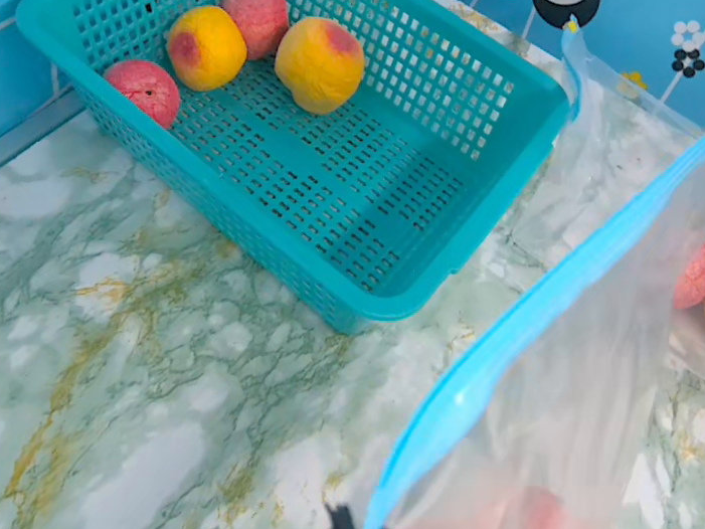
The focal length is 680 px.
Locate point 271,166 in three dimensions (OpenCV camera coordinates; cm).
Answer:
(-6.8, -8.1, 56.5)

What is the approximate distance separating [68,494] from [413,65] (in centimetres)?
40.2

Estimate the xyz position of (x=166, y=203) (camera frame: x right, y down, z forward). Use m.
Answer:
(-0.146, -0.048, 0.529)

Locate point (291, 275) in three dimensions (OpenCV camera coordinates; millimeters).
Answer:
(-41, 4, 461)

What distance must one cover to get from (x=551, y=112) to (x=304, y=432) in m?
0.293

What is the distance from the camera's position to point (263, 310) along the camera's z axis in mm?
499

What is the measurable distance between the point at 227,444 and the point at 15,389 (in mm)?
139

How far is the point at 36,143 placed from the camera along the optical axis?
1.766 ft

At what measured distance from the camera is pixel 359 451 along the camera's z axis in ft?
1.508

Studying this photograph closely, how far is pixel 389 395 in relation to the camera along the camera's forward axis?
0.484 m

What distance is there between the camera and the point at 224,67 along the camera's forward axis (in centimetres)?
55.8

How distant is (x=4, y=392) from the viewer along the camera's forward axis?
17.16 inches

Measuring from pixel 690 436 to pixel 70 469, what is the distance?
424 mm

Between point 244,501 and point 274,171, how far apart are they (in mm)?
247

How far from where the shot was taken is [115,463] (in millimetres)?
427

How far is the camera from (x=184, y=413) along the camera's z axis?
0.451 meters

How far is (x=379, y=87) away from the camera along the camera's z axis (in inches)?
24.13
